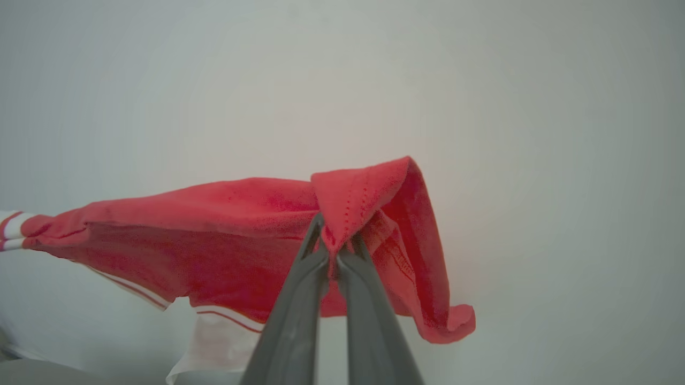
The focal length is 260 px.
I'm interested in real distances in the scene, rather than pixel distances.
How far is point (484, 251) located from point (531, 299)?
7.7cm

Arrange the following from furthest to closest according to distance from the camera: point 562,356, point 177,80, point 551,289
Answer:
point 177,80 > point 562,356 > point 551,289

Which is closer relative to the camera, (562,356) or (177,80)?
(562,356)

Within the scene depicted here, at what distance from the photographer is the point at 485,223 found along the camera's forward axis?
269 millimetres

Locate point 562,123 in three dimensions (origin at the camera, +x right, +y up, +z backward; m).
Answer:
(0.274, 0.083, -0.318)

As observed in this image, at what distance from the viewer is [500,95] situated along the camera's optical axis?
322 mm

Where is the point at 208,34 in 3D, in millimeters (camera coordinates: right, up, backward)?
(-209, 246, -408)

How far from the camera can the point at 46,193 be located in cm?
51.7

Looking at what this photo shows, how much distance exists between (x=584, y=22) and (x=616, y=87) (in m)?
0.089

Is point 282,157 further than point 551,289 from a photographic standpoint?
Yes

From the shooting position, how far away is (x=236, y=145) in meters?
0.439

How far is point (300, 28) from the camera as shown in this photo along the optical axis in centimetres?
37.5

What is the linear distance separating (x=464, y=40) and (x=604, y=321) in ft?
1.167

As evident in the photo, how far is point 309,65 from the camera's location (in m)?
0.381

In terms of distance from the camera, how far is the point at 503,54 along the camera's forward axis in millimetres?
320

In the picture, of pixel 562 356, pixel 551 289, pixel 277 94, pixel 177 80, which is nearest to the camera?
pixel 551 289

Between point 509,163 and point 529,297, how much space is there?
0.155 metres

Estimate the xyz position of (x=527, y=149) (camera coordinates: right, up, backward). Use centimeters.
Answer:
(23.3, 5.1, -32.5)

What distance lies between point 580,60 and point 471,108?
144 millimetres

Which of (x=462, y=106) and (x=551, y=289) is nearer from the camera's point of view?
(x=551, y=289)

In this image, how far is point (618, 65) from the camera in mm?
309

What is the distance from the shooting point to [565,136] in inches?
12.58

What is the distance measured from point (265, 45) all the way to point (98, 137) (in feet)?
1.290
